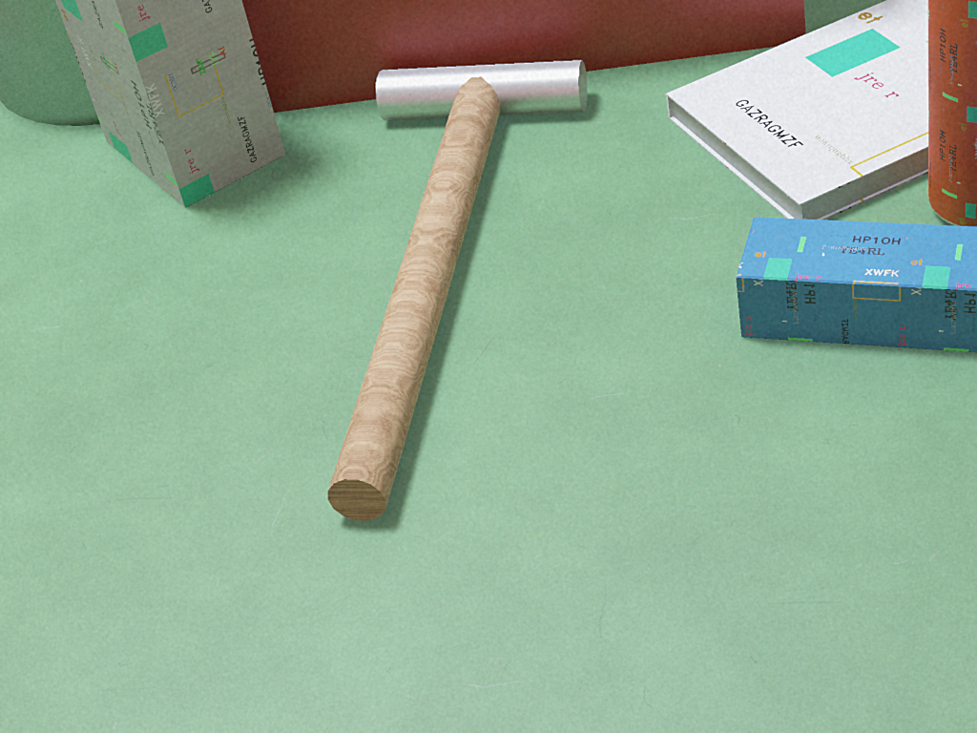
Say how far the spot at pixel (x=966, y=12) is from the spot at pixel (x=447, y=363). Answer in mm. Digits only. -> 271
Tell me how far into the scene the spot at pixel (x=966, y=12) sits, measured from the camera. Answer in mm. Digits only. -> 750
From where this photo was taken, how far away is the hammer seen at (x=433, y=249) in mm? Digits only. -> 842
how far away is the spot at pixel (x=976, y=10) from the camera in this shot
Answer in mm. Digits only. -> 746
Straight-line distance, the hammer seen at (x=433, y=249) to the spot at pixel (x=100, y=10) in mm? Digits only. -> 213
